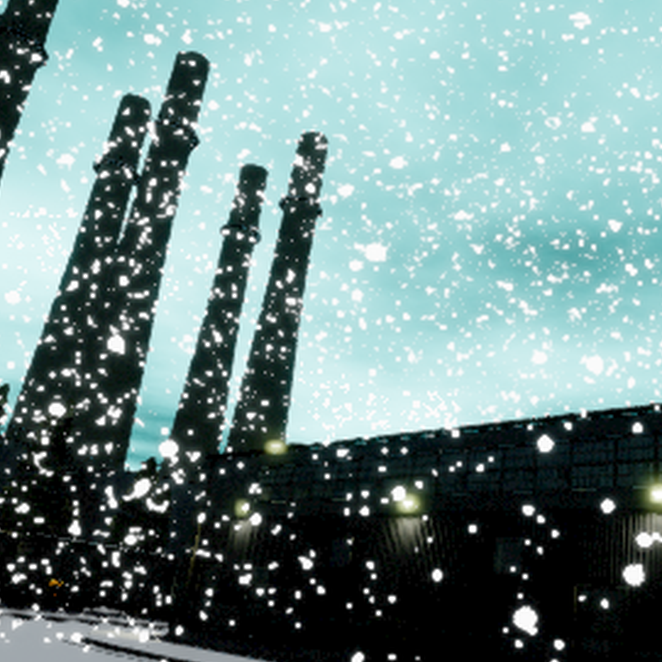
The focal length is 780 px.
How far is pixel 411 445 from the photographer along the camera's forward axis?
87.1 ft

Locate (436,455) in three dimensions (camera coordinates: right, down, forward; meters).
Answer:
(3.70, 4.28, 25.71)

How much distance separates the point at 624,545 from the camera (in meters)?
19.2

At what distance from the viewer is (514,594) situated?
2133 centimetres

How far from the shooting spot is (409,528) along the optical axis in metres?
25.3

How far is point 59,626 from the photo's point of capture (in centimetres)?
4388

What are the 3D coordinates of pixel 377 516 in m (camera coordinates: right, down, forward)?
(1.81, 6.50, 26.65)

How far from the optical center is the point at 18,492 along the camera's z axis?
6727cm

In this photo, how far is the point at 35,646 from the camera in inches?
1068

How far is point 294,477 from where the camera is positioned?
3122cm

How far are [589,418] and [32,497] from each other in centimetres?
5688

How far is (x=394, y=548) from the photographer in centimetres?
2552

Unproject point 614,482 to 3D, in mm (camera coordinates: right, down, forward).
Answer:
(7800, 4207, 20234)

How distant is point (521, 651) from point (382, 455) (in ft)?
28.9
